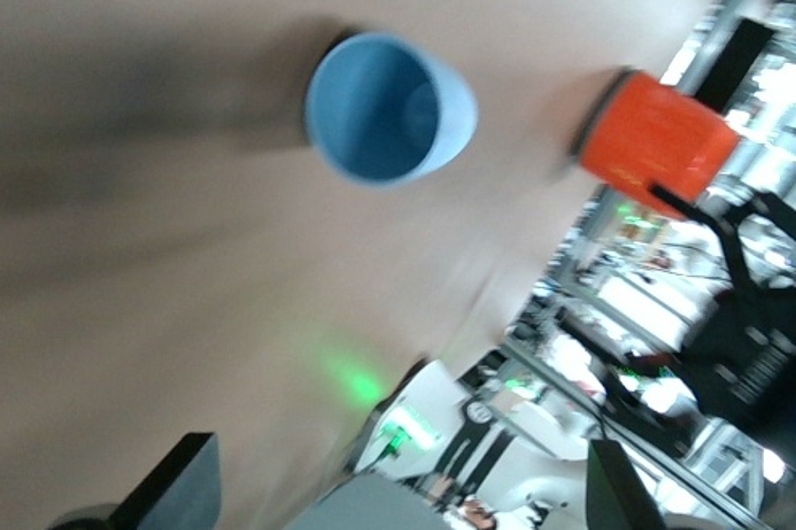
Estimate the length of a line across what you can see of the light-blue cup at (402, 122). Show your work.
Real size ≈ 9.0 cm
Endpoints: (312, 75), (457, 152)
Size in pixels = √((457 − 312)² + (152 − 75)²) = 164 px
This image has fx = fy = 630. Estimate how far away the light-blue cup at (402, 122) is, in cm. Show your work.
Distance from the camera = focal length × real size ÷ size in pixels = 630 × 9.0 ÷ 164 = 34.6 cm
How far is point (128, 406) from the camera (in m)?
0.362
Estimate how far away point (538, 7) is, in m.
0.537
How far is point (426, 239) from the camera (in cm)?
63.9
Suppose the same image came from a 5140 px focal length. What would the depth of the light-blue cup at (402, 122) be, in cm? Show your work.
Distance from the camera = focal length × real size ÷ size in pixels = 5140 × 9.0 ÷ 164 = 282.1 cm
